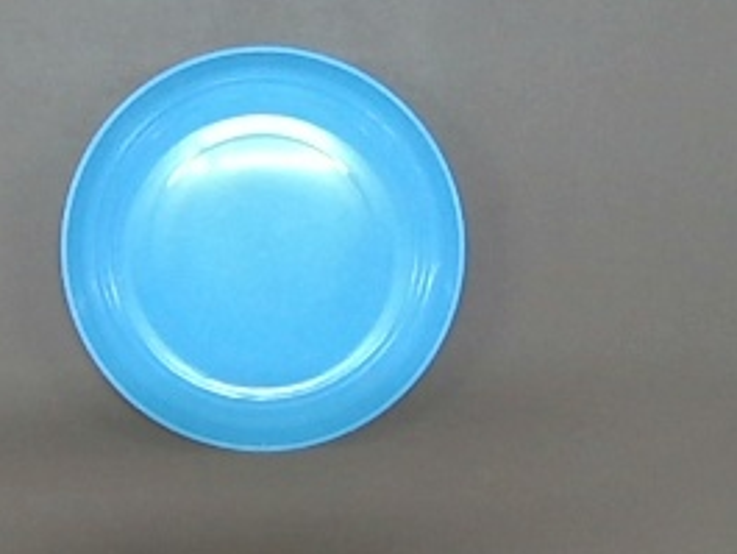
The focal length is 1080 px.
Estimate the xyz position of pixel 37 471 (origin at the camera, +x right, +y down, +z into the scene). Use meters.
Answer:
(-0.173, 0.101, 0.543)

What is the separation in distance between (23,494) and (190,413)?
0.332 feet

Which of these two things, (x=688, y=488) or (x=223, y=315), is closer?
(x=223, y=315)

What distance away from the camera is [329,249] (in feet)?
1.804

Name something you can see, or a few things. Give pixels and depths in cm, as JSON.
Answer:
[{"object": "blue plate", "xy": [262, 251], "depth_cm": 54.6}]

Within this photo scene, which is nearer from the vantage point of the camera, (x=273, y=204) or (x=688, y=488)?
(x=273, y=204)

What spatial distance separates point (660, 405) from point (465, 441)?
104mm

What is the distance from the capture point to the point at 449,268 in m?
0.543

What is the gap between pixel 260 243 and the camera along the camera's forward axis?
54.5 cm

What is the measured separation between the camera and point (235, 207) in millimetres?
543

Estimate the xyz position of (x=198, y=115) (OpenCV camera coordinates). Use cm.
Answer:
(-8.5, -7.9, 53.5)

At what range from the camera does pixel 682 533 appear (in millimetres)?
590

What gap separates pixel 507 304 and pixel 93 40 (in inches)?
9.78

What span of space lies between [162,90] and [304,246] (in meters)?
0.104

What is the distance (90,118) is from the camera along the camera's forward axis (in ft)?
1.754

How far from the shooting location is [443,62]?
1.824ft

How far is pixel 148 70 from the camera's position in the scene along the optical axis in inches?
21.13
